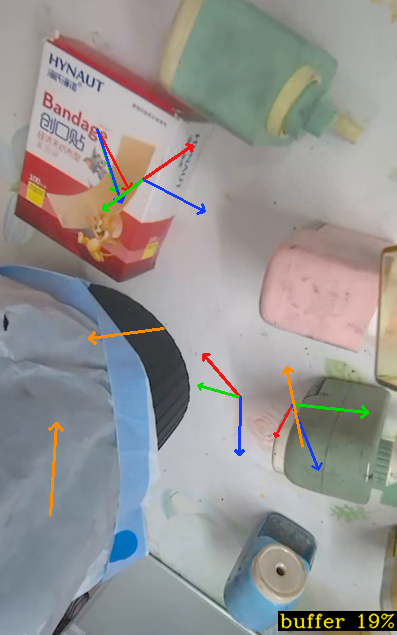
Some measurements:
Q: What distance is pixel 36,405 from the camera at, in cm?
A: 25.0
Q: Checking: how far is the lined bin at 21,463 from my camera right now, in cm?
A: 22.6
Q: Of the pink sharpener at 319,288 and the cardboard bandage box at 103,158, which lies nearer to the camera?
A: pink sharpener
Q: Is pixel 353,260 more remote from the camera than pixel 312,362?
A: No
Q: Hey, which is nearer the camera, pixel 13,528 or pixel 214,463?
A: pixel 13,528
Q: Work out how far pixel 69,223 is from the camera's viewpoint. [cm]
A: 32.8
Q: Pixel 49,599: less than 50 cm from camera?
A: Yes
